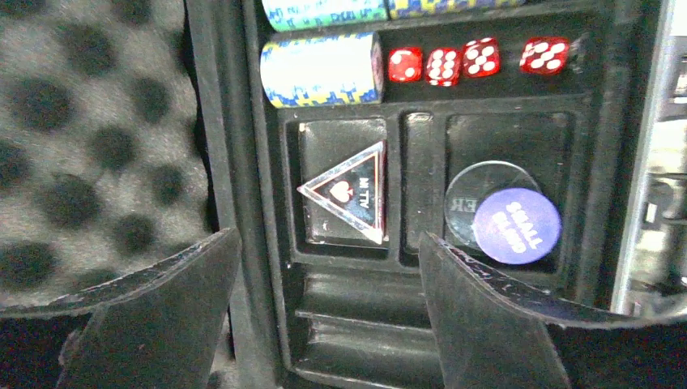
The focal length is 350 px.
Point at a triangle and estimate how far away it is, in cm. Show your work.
Location: (347, 190)
Endpoints: (339, 164), (382, 239)
Size in pixels = sqrt((382 - 339)^2 + (239 - 164)^2) = 86 px
True size ≈ 5.9 cm
Depth = focal length * true size / size in pixels = 350 * 5.9 / 86 = 24.0 cm
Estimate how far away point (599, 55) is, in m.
0.17
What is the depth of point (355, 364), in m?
0.27
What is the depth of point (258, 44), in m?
0.21
